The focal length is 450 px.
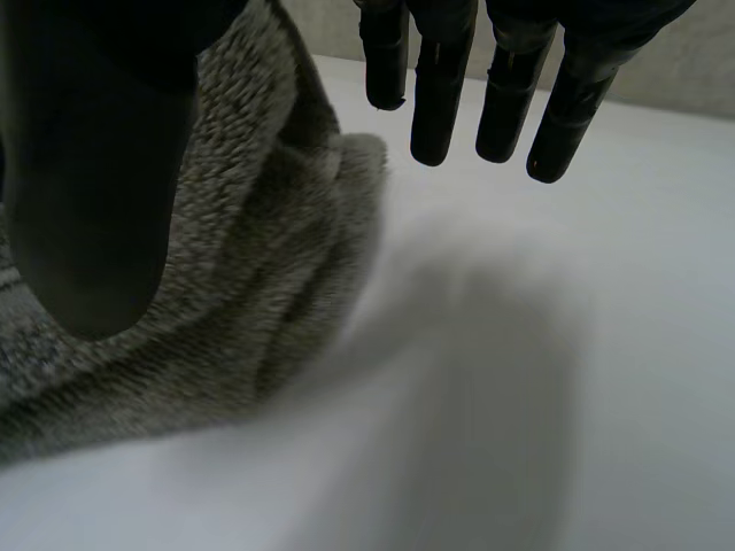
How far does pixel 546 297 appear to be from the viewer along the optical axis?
0.986ft

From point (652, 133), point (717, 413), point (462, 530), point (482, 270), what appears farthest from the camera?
point (652, 133)

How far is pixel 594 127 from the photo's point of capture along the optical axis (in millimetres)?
490

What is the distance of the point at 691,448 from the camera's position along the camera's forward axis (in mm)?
224

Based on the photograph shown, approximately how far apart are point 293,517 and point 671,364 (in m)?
0.23

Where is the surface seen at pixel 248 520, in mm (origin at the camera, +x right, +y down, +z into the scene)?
(-53, 116, 208)

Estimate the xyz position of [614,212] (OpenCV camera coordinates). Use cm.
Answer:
(20.6, -4.8, 36.7)

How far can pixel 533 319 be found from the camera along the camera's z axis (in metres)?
0.29

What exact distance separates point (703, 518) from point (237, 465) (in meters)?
0.22

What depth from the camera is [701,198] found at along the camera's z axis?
379mm

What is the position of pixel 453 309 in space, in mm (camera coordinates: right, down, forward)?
(59, 25, 298)

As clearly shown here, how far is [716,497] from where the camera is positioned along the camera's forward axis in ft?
0.68

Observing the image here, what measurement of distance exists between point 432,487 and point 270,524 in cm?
7.8

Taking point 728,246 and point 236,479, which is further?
point 728,246

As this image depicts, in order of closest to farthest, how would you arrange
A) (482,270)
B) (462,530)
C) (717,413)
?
(462,530), (717,413), (482,270)

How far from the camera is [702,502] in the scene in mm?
206

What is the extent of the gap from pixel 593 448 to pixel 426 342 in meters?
0.10

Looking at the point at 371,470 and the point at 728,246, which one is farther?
the point at 728,246

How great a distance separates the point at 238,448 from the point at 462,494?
0.12m

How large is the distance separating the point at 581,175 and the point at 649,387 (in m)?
0.23

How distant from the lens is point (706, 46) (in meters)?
0.50

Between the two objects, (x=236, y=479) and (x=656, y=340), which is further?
(x=656, y=340)

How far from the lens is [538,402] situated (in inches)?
9.63
